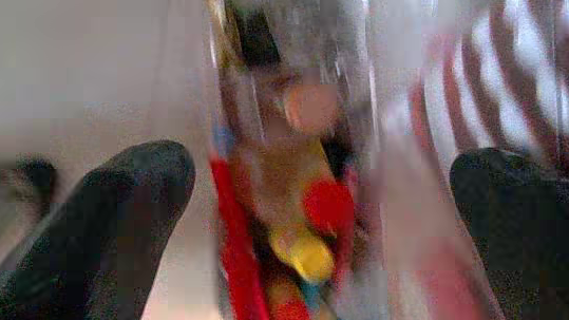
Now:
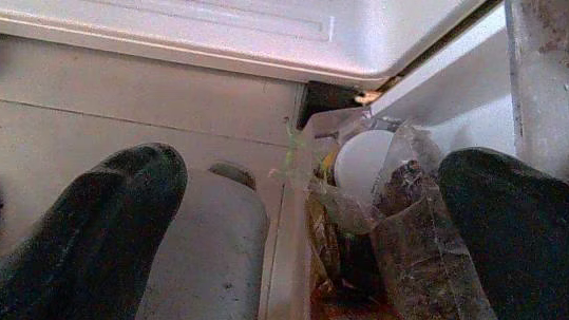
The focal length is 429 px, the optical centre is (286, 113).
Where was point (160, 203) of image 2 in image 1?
on the gripper
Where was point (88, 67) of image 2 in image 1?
out of view
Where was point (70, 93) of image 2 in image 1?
out of view
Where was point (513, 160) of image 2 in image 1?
on the gripper
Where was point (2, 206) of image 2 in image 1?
out of view
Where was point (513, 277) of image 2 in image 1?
on the gripper
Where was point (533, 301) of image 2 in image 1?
on the gripper
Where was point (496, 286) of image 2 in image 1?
on the gripper
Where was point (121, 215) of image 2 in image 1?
on the gripper
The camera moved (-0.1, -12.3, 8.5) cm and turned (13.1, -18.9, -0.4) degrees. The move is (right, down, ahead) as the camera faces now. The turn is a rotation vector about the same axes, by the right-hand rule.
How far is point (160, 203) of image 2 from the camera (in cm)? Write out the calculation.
Match in image 1: it moves with the camera, so can't triangulate
Estimated depth ~ 9.3 cm
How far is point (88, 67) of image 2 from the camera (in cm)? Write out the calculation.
Match in image 1: out of view, so can't triangulate
Estimated depth ~ 55.9 cm
